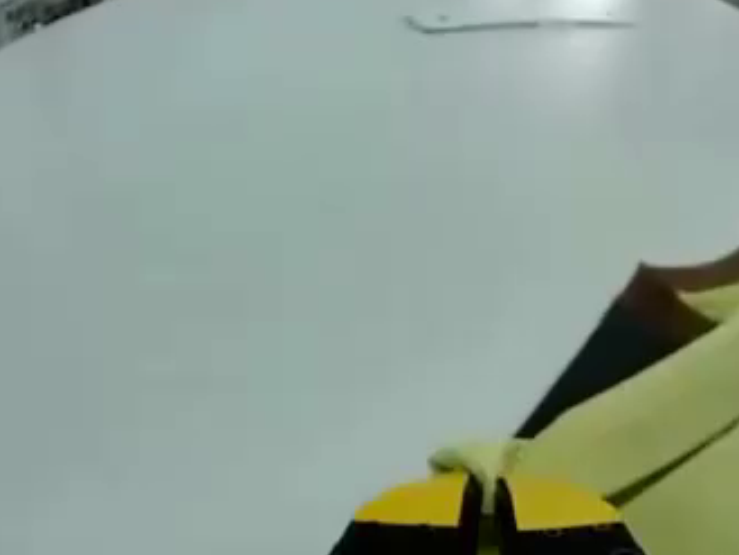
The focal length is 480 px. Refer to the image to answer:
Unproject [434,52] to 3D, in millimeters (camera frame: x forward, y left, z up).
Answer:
(359, -46, 184)

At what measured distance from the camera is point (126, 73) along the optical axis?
398mm

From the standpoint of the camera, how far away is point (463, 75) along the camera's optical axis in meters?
0.326

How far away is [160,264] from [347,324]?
10.0 centimetres

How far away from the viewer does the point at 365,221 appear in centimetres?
21.9

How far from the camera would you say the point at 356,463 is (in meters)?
0.143

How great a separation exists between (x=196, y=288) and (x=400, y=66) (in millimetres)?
237

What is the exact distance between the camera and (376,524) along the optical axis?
86mm

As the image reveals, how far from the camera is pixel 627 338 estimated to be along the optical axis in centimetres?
16.0

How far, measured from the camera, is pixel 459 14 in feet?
1.408

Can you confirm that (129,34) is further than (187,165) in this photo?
Yes

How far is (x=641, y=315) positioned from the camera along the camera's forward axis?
6.50 inches

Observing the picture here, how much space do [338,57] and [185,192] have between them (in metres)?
0.187

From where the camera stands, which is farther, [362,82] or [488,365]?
[362,82]

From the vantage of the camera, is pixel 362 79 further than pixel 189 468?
Yes

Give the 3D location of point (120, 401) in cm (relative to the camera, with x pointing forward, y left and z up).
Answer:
(16.4, 10.0, -4.7)

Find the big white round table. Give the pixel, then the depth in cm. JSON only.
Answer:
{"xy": [194, 241], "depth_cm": 22.0}

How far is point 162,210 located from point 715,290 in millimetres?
277
